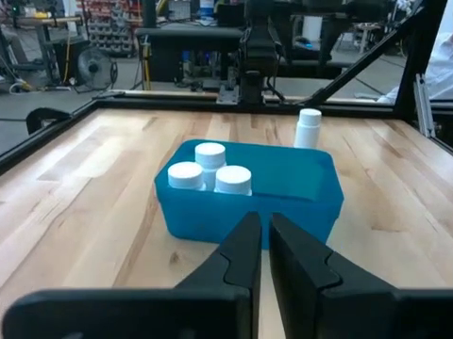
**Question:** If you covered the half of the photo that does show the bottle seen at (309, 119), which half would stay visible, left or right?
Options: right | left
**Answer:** left

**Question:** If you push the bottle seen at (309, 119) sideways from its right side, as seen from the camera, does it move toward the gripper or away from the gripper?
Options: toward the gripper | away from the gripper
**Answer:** toward the gripper

